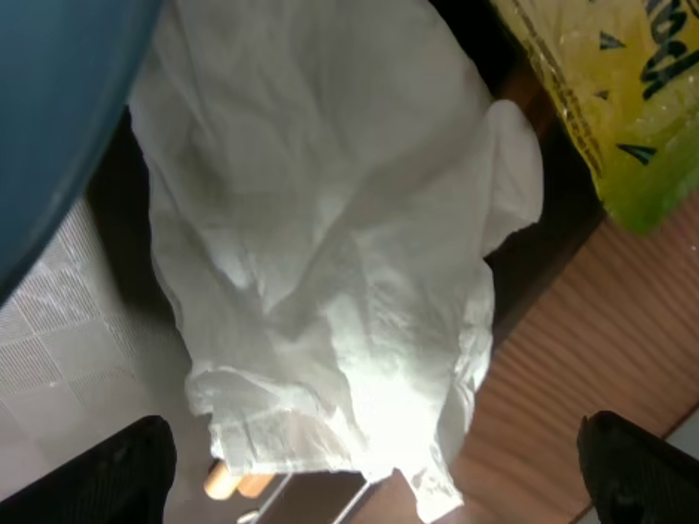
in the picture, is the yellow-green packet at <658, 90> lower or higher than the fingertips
higher
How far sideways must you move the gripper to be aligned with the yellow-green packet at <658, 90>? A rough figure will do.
6 centimeters right
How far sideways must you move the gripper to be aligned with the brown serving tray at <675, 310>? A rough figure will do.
10 centimeters right
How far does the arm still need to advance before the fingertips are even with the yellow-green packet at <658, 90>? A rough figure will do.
3 centimeters
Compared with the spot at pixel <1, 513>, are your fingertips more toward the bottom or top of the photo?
top
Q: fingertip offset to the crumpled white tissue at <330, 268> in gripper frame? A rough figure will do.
1 centimeter left, 3 centimeters up and 1 centimeter forward
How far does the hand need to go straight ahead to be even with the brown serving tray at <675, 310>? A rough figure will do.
7 centimeters
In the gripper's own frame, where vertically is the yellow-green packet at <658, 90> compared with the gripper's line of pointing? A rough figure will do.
6 centimeters up
